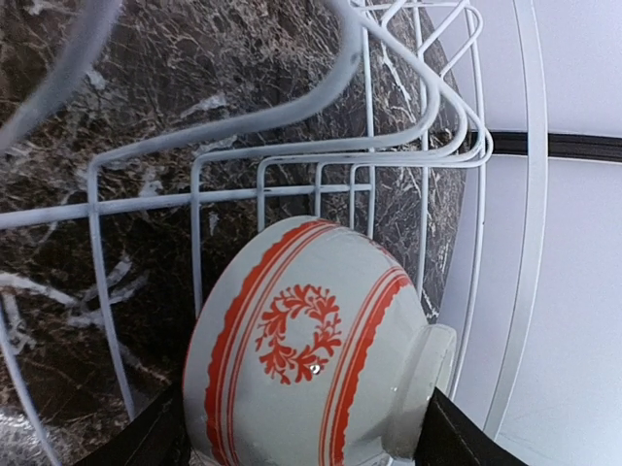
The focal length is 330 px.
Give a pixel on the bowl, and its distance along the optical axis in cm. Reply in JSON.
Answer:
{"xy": [311, 349], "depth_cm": 7.7}

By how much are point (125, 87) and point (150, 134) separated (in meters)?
0.02

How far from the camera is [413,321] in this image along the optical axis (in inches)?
3.53

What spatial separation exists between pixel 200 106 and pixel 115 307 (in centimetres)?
8.2

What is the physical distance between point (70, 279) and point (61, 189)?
0.03 metres

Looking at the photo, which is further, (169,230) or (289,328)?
(169,230)

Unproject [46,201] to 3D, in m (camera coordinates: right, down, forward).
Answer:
(-0.078, -0.010, 0.081)

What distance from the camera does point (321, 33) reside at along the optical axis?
16.9 centimetres

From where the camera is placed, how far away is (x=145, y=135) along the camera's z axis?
10.4cm

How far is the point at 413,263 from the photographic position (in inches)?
12.00

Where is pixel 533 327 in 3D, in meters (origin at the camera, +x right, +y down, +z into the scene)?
(0.327, 0.133, 0.381)

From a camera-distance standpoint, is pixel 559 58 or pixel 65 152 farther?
pixel 559 58

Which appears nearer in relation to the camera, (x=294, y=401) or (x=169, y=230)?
(x=294, y=401)

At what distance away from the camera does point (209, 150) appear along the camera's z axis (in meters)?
0.13

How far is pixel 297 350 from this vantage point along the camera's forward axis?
0.252 feet

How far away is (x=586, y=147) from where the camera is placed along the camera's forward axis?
0.39 m

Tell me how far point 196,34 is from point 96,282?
101 millimetres

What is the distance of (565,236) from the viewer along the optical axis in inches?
15.60
